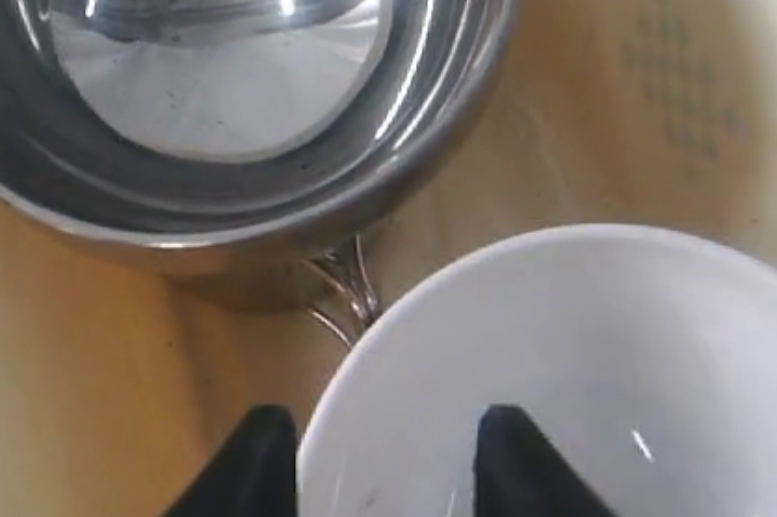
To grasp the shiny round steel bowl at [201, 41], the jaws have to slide left.
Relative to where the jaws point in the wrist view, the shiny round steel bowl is 4.0 cm up.
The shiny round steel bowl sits 19.7 cm from the camera.
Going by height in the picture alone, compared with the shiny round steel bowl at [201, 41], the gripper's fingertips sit lower.
